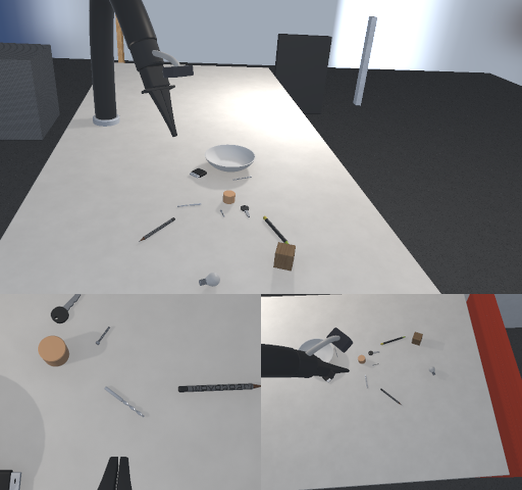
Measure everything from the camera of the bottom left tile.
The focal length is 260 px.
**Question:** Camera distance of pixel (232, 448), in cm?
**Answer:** About 31.6 cm from the camera.

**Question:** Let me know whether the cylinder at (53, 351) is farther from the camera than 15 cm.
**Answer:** Yes.

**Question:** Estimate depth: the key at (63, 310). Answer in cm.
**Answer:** Looks like 33.3 cm.

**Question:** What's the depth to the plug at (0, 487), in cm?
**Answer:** About 28.7 cm from the camera.

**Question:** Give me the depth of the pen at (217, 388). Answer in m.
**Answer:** Roughly 0.321 m from the viewpoint.

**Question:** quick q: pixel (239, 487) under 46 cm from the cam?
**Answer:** Yes.

